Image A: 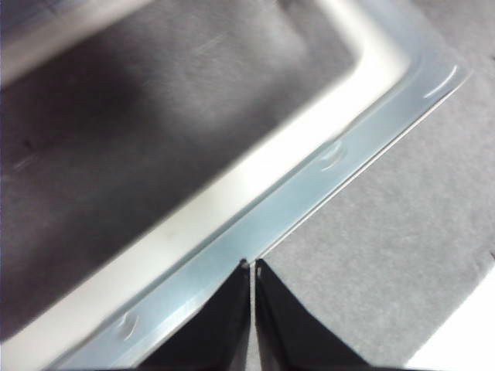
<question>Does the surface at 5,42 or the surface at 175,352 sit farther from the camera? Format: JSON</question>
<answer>{"estimate": "surface at 5,42"}</answer>
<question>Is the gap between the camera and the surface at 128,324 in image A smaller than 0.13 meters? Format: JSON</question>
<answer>{"estimate": false}</answer>
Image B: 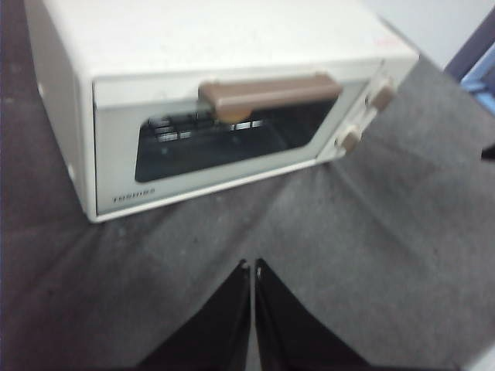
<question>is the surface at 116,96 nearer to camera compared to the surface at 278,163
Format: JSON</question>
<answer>{"estimate": true}</answer>
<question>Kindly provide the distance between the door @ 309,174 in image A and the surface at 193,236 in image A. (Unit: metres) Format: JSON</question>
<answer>{"estimate_m": 0.086}</answer>
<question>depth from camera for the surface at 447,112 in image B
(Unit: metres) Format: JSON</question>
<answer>{"estimate_m": 0.790}</answer>
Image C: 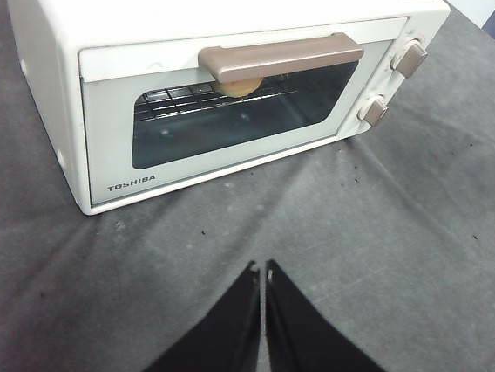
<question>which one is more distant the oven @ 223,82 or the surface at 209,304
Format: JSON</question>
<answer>{"estimate": "surface at 209,304"}</answer>
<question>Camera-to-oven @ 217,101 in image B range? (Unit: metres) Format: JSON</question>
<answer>{"estimate_m": 0.260}</answer>
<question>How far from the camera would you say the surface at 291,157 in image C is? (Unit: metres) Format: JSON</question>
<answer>{"estimate_m": 0.492}</answer>
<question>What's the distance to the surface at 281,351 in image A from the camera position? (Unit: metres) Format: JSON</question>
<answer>{"estimate_m": 0.070}</answer>
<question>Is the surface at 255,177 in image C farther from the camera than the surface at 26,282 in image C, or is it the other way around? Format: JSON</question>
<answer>{"estimate": "surface at 255,177 in image C"}</answer>
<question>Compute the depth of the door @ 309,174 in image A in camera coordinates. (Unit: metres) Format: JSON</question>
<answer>{"estimate_m": 0.236}</answer>
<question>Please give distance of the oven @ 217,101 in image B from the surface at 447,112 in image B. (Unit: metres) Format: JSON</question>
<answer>{"estimate_m": 0.709}</answer>
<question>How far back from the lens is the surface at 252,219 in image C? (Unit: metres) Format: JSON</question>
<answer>{"estimate_m": 0.423}</answer>
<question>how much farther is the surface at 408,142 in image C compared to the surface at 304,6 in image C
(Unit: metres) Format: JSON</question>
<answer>{"estimate_m": 0.270}</answer>
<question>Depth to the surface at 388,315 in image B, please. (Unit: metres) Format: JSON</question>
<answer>{"estimate_m": 0.414}</answer>
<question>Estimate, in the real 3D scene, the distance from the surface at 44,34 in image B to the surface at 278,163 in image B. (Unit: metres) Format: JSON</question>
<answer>{"estimate_m": 0.290}</answer>
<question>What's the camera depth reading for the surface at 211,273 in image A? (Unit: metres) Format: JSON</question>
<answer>{"estimate_m": 0.210}</answer>
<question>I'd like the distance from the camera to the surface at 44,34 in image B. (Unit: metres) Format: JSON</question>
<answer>{"estimate_m": 0.288}</answer>
